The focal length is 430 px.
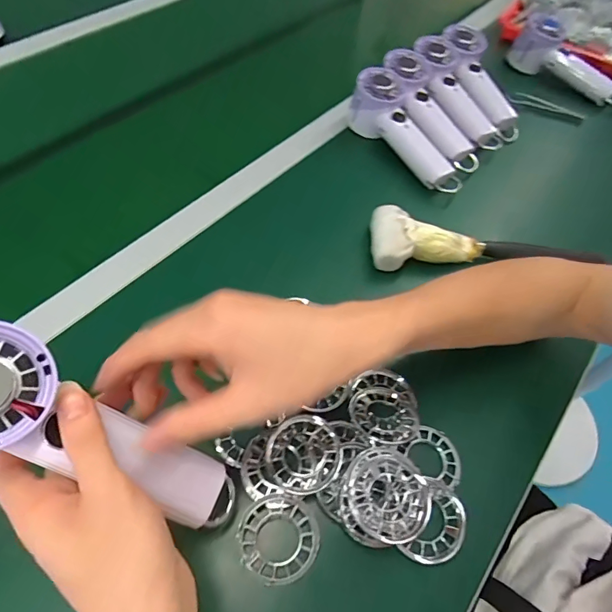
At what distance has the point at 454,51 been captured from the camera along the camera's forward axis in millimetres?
607

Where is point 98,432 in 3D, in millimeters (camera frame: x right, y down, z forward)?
(-109, 66, 222)

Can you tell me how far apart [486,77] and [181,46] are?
4.070ft

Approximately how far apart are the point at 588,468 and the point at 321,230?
0.90 metres

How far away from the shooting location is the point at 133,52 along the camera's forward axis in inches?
59.08

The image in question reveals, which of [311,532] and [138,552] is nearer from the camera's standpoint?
[138,552]

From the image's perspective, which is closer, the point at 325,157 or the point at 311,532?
the point at 311,532

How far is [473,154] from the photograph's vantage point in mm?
553

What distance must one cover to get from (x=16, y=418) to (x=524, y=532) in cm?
45.4

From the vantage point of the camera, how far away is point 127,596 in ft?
0.63

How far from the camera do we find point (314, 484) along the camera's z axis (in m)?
0.32

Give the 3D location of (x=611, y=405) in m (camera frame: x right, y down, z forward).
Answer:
(0.702, 0.230, 0.980)

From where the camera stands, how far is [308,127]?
56.8 centimetres

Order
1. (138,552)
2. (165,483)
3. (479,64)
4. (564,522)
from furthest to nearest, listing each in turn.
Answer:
(479,64) → (564,522) → (165,483) → (138,552)

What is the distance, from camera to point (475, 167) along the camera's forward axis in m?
0.55

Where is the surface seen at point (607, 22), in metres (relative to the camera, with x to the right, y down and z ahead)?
(0.532, -0.499, 0.753)

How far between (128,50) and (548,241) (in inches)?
60.04

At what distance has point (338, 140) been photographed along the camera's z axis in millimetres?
554

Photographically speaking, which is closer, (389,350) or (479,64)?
(389,350)

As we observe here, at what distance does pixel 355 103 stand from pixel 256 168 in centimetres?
15.2

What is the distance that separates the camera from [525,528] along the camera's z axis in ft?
1.41

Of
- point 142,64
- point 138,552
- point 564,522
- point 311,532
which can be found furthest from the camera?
point 142,64
